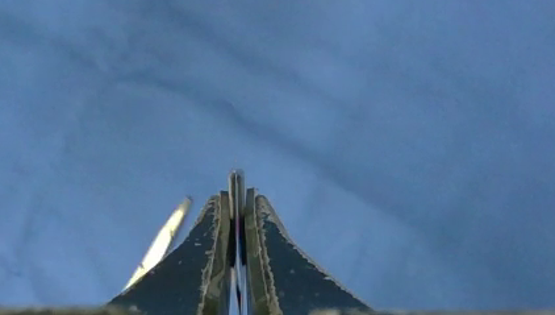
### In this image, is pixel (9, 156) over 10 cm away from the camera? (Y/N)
Y

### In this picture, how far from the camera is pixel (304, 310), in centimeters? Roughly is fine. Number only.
8

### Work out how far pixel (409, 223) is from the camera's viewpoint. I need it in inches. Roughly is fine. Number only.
11

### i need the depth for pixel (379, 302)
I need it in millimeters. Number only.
269

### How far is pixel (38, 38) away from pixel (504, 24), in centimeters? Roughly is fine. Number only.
26

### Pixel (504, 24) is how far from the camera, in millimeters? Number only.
275

